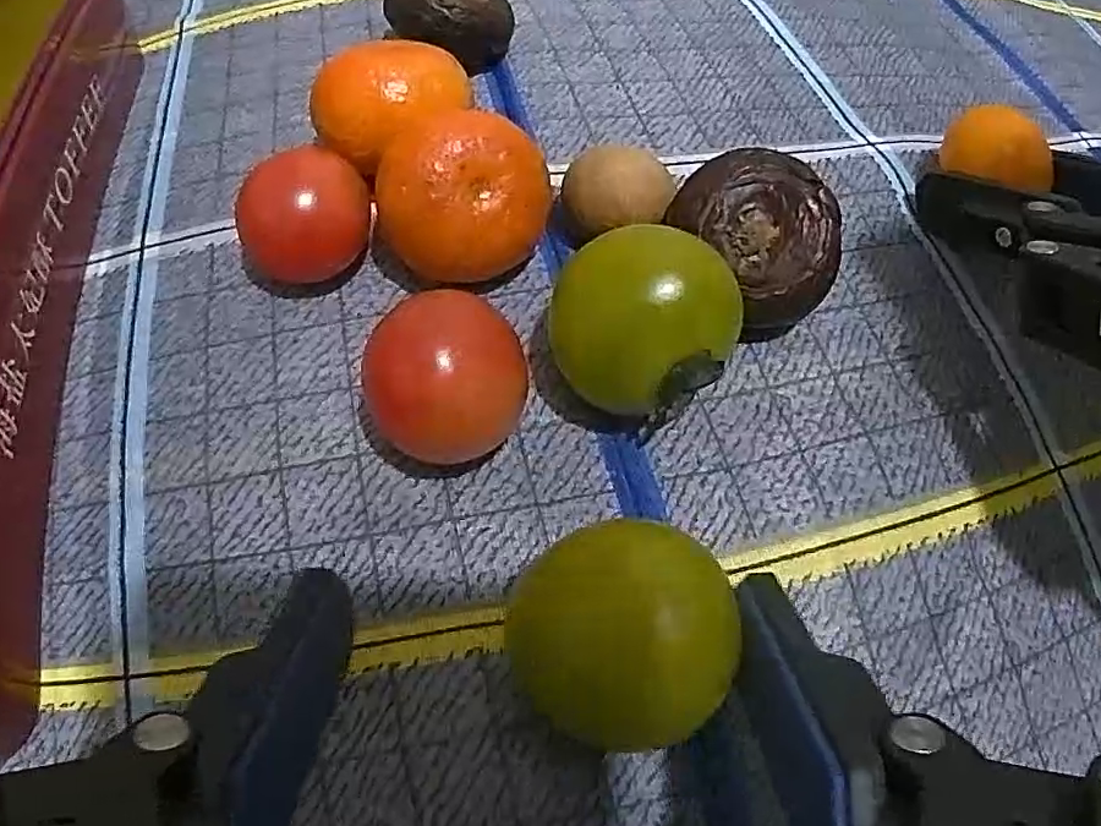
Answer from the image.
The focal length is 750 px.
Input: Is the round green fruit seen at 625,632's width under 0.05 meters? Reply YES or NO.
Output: YES
